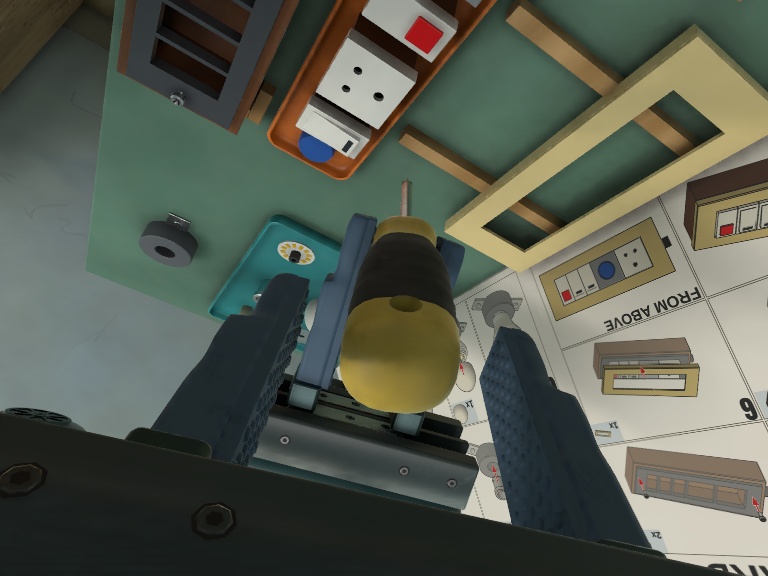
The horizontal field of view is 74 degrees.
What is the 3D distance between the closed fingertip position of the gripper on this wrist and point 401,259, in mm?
23

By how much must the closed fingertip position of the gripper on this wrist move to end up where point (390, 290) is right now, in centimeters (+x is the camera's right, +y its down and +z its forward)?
(-0.2, -1.2, -1.3)

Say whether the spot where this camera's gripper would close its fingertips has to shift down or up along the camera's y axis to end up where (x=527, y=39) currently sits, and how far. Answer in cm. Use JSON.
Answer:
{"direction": "up", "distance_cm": 16.8}

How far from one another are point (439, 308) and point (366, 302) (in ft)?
0.064

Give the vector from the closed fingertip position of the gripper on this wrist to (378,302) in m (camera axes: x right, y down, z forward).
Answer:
(-0.006, -0.009, -0.019)

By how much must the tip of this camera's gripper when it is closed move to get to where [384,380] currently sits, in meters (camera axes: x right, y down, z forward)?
(-0.004, 0.011, -0.025)

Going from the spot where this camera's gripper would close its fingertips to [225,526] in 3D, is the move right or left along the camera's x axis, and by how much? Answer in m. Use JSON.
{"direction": "left", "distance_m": 0.021}

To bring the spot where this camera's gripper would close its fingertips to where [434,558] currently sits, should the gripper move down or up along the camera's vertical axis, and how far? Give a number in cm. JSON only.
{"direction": "down", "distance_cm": 1.8}

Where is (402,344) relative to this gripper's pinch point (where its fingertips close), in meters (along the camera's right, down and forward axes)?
(0.000, 0.001, -0.029)

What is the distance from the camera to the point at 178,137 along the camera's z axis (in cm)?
44.8

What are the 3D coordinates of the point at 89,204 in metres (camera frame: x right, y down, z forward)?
(-0.629, -0.178, 1.081)

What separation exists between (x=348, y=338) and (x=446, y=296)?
1.31 inches

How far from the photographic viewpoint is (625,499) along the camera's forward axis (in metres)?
0.094

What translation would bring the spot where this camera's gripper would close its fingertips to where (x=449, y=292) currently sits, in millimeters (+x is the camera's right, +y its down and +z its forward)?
(15, -11, -1)

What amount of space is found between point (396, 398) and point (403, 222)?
0.091 meters

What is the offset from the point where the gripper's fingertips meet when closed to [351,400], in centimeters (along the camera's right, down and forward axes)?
(-1.9, 4.0, 8.6)

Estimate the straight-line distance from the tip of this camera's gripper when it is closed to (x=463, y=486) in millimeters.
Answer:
95

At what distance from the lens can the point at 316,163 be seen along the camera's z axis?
42.9 centimetres

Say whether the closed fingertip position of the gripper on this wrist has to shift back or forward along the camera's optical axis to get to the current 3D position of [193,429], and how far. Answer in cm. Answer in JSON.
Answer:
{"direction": "back", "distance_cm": 7.0}

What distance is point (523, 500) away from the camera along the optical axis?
0.342 ft
